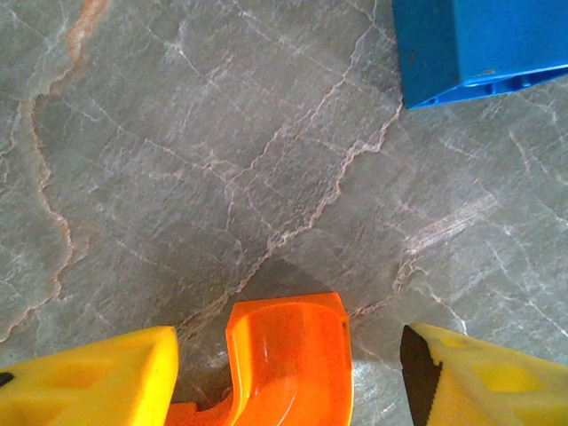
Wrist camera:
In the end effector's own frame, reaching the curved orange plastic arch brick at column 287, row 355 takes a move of 1 mm right, 10 mm down and 5 mm forward.
